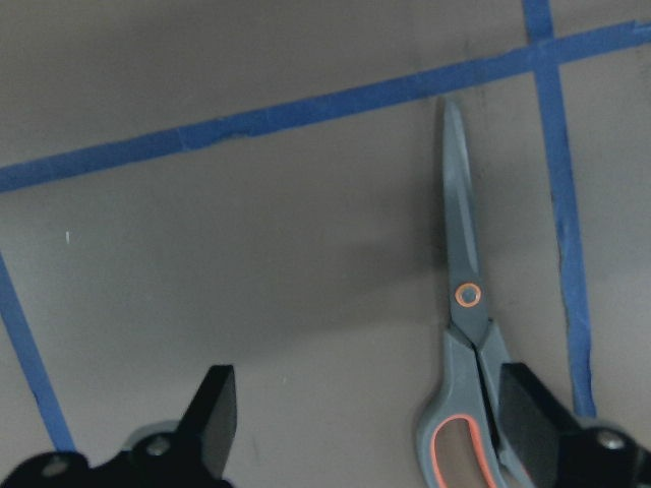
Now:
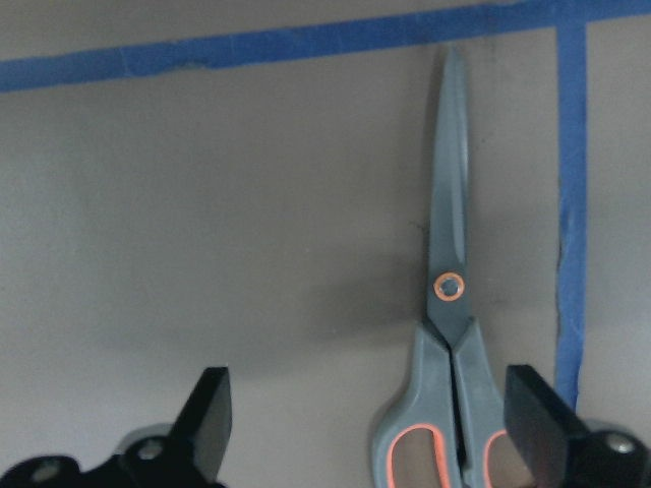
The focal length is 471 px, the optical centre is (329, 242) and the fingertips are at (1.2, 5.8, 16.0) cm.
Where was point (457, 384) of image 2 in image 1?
[484, 378]
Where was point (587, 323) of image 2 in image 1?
[591, 314]
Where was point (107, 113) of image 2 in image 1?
[169, 181]
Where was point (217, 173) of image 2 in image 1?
[262, 220]
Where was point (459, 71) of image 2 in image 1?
[456, 117]
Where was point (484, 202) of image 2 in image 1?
[490, 221]
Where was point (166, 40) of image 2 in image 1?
[213, 118]
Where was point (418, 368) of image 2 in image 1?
[449, 366]
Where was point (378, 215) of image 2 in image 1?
[401, 240]
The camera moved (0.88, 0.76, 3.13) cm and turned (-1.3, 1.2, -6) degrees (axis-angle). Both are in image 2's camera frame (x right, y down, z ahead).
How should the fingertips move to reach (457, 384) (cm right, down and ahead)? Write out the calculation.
In image 1: (484, 378)
Lens distortion: small
With the camera's turn undone = (484, 378) rotated by (1.3, -1.2, 6) degrees = (458, 380)
Shift in y = 380 - 384 = -4 px, too small to triangulate
Depth by eye ≈ 17.7 cm
Right of the camera = (x - centre x) × depth / focal length = (457 - 329) × 17.7 / 471 = 4.8 cm
Down from the camera = (y - centre y) × depth / focal length = (384 - 242) × 17.7 / 471 = 5.3 cm
Offset = (right, down, depth) - fingertips = (4.8, 5.3, 17.7) - (1.2, 5.8, 16.0) = (3.6, -0.5, 1.7) cm
Between the fingers? no
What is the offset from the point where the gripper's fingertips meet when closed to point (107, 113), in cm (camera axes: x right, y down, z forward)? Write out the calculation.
In image 1: (169, 181)
Lens distortion: small
With the camera's turn undone = (169, 181) rotated by (1.3, -1.2, 6) degrees = (165, 153)
Shift in x = 165 - 107 = 58 px
Pixels from centre = 165 - 329 = -164 px
Depth = (focal length × move right - pixels from centre × move ahead) / shift = (471 × 0.88 - (-164) × 3.13) / 58 = (414.48 - (-513.32)) / 58 = 927.8 / 58 = 16.0 cm
Right of the camera = (x - centre x) × depth / focal length = (107 - 329) × 16.0 / 471 = -7.5 cm
Down from the camera = (y - centre y) × depth / focal length = (113 - 242) × 16.0 / 471 = -4.4 cm
Offset = (right, down, depth) - fingertips = (-7.5, -4.4, 16.0) - (1.2, 5.8, 16.0) = (-8.7, -10.2, 0.0) cm
Between the fingers? no
